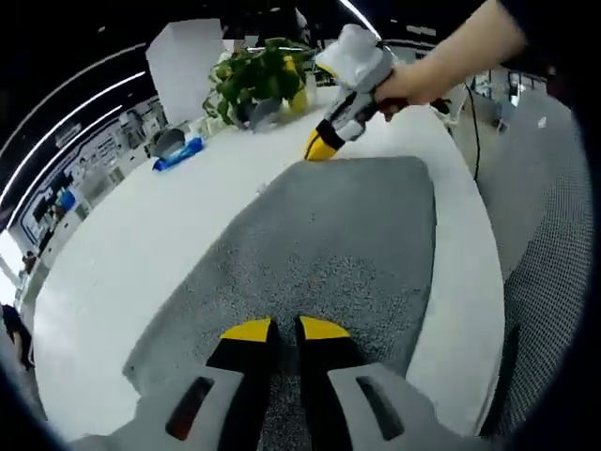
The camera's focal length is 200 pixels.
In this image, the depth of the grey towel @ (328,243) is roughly 0.147 meters.
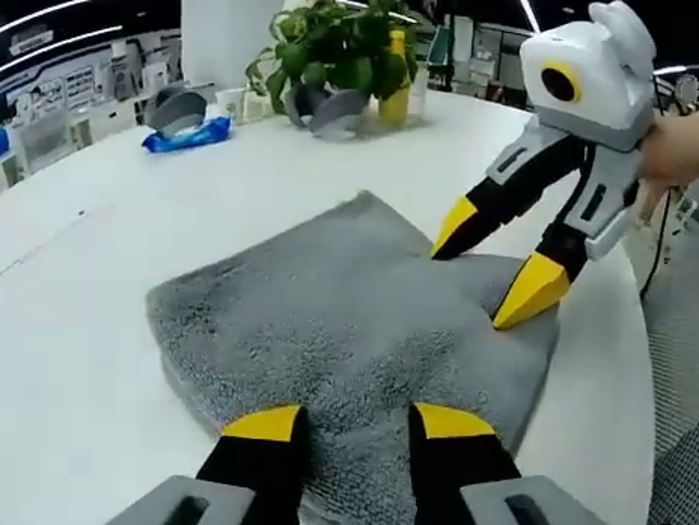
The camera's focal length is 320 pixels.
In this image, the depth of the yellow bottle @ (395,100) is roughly 0.589 meters.
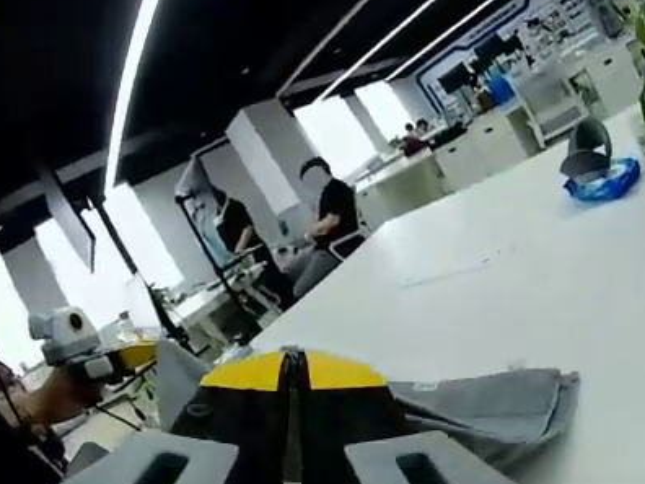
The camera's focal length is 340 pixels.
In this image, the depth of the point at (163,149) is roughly 4.325 meters.
